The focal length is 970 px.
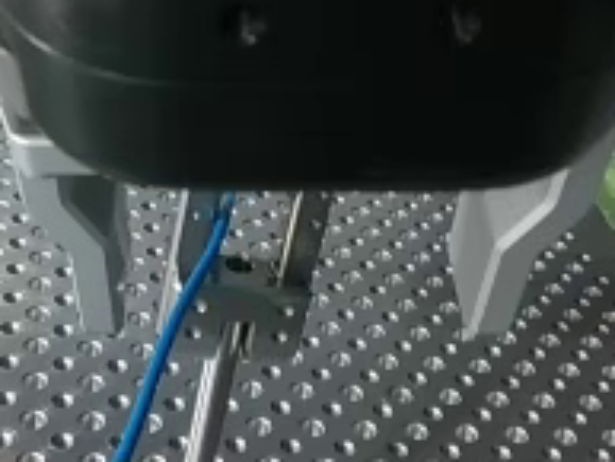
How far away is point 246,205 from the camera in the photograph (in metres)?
0.482

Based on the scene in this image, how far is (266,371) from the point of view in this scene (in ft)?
1.235

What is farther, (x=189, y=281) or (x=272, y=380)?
(x=272, y=380)

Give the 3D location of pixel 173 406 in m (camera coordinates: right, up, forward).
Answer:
(-0.049, -0.064, 0.350)

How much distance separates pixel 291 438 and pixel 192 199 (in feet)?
0.566

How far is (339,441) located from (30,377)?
11.4 centimetres

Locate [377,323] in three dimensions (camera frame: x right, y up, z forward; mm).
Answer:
(30, -40, 416)

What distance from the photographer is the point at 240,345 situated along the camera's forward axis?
8.39 inches

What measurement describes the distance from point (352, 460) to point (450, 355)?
8.5cm

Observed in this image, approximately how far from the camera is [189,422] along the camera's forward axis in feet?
1.114

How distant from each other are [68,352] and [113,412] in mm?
36

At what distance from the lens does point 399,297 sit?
0.438 metres

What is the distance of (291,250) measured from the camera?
203 mm

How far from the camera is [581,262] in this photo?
19.71 inches

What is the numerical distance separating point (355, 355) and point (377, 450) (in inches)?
2.12

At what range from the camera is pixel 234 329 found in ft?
0.689

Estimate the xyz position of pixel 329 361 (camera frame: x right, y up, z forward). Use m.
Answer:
(0.009, -0.053, 0.392)

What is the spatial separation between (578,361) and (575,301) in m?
0.050

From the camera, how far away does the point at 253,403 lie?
356 millimetres
